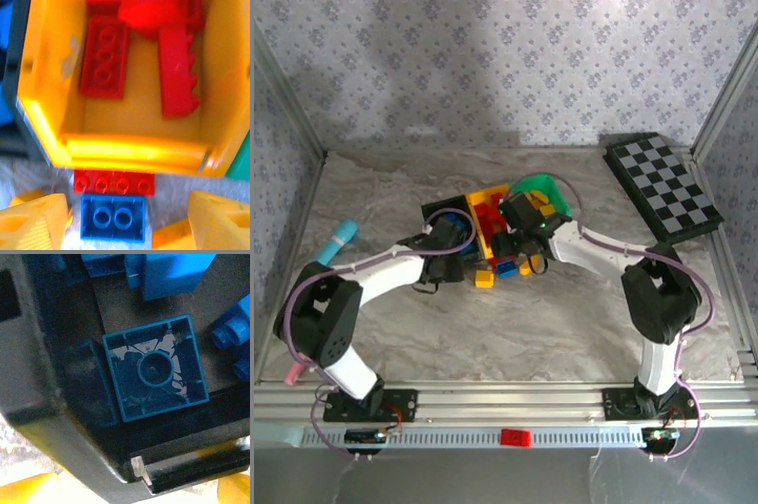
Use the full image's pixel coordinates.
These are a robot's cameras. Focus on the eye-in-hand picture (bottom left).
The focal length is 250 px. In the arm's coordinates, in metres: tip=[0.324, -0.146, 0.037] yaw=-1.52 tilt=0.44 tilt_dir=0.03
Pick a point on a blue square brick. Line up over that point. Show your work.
Blue square brick: at (155, 367)
Where the gripper would land: (137, 486)
Gap right in the image ≈ 0.007 m
Gap up in the image ≈ 0.046 m
Image right, in the arm's axes = (cos(yaw), sin(yaw)) = (cos(-1.52), sin(-1.52)) = (0.051, -0.999)
Image up, in the arm's axes = (-sin(yaw), cos(yaw)) = (0.999, 0.051)
Move = gap right · image right + gap up · image up = 0.007 · (0.051, -0.999) + 0.046 · (0.999, 0.051) = (0.046, -0.005) m
New position = tip + move = (0.324, -0.146) + (0.046, -0.005) = (0.370, -0.151) m
Length of the move = √(0.046² + (-0.005)²) = 0.046 m
Lined up to begin with (within 0.02 m)? 0.046 ≥ 0.02, so no
